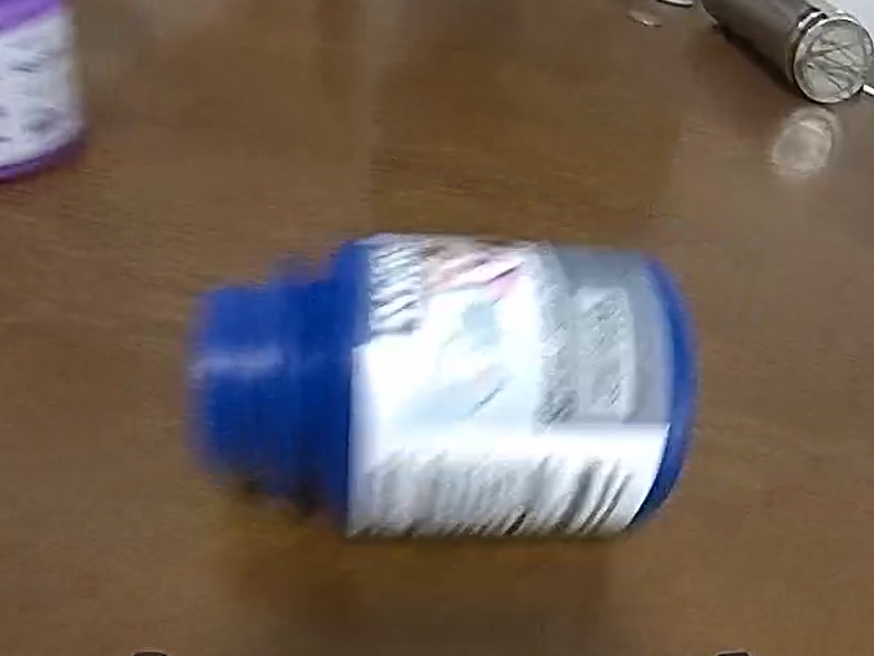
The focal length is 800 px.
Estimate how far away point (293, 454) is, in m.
0.153
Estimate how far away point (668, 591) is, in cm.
18.4
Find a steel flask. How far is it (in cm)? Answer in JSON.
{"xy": [792, 27], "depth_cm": 41.0}
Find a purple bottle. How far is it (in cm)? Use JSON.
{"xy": [1, 66], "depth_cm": 23.6}
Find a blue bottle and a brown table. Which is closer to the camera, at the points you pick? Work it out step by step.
Blue bottle: pixel (455, 390), depth ≈ 14.5 cm
Brown table: pixel (779, 371), depth ≈ 24.5 cm
Compare the depths: 14.5 < 24.5
Closer to the camera: blue bottle
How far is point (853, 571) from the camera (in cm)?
19.3
